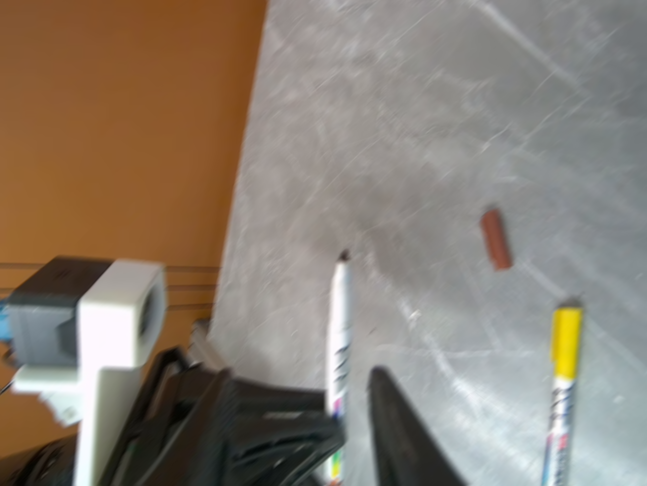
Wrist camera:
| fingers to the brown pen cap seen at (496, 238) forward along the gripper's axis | 144 millimetres |
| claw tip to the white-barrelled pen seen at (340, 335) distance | 52 millimetres |
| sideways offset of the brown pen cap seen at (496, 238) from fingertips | 150 millimetres right |
